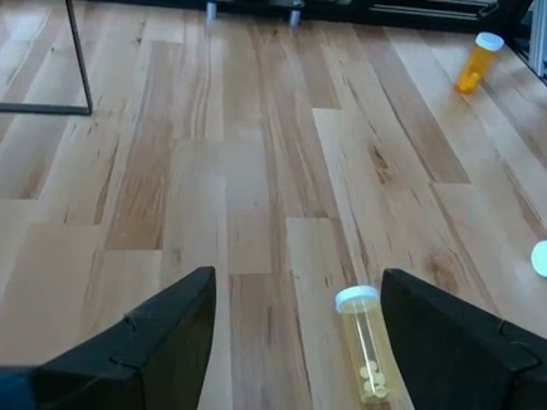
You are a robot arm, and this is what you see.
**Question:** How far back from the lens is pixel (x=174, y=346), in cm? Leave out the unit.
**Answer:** 6.9

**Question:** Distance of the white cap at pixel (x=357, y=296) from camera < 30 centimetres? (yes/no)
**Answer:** yes

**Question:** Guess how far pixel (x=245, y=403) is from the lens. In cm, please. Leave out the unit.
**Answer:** 21.4

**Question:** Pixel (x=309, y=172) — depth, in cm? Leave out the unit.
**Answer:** 34.4

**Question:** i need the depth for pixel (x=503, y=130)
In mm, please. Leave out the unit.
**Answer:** 428

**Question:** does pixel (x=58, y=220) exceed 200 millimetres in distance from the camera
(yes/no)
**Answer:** yes

